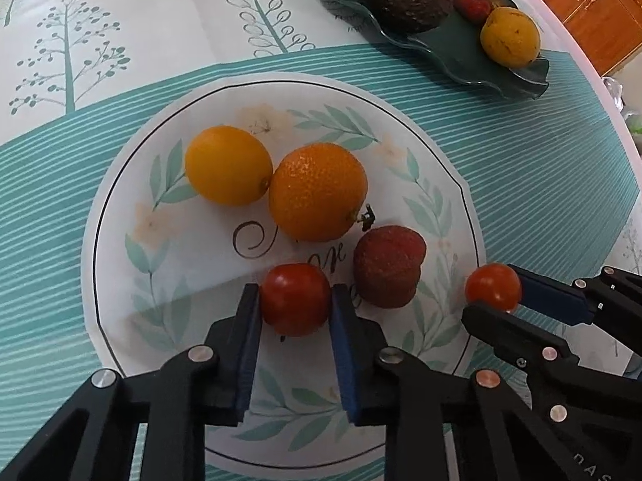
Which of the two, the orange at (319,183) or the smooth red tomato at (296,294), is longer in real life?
the orange
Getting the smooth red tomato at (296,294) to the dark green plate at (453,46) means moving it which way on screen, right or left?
right
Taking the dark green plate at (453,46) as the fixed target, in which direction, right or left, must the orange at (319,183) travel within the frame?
right
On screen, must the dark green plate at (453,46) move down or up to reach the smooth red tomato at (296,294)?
down
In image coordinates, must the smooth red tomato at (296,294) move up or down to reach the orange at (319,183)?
up
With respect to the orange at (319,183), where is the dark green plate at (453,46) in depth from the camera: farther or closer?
farther
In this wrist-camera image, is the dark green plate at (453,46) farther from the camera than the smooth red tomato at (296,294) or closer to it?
farther
